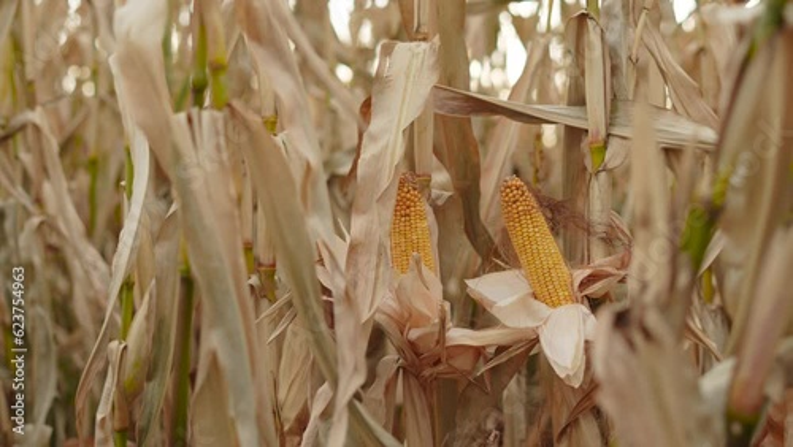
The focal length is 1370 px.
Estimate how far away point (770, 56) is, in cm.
98.1
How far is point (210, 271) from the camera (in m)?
1.216
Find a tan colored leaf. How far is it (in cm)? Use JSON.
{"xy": [576, 118], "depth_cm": 163.2}
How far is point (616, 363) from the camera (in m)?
1.005
